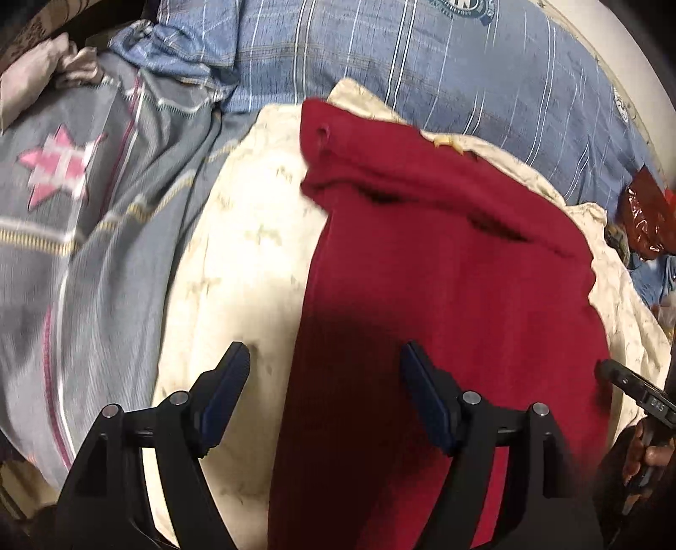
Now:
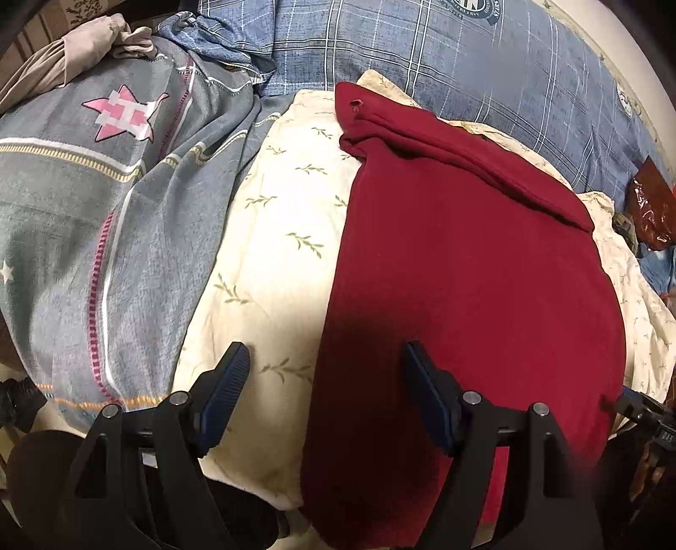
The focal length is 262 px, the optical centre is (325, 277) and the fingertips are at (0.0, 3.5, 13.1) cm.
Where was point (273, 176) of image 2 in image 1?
[219, 246]
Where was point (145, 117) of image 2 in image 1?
[82, 166]
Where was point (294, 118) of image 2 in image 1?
[252, 148]
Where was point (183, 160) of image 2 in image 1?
[122, 221]
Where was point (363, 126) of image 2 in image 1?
[330, 167]
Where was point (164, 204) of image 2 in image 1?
[101, 284]
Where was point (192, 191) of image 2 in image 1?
[131, 263]
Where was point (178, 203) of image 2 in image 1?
[116, 280]
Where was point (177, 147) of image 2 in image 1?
[119, 198]
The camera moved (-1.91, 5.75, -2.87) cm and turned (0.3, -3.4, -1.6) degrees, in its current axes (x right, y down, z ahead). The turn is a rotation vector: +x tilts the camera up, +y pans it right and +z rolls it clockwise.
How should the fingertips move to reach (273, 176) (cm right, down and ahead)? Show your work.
Same point in image 1: (219, 246)
Lens distortion: too large to triangulate
Estimated depth ≈ 19.2 cm
Right of the camera ≈ -4.0 cm
Down from the camera ≈ -7.9 cm
From the fingertips = (right, down, depth) - fingertips = (-4.0, -7.9, 19.2) - (0.0, 3.5, 13.1) = (-4.0, -11.4, 6.1) cm
If I closed now, would that point be between the fingertips? no
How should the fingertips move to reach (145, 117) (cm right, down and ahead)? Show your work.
Same point in image 1: (82, 166)
Lens distortion: too large to triangulate
Estimated depth ≈ 17.4 cm
Right of the camera ≈ -17.6 cm
Down from the camera ≈ -15.6 cm
From the fingertips = (right, down, depth) - fingertips = (-17.6, -15.6, 17.4) - (0.0, 3.5, 13.1) = (-17.6, -19.1, 4.3) cm
If I closed now, would that point be between the fingertips? no
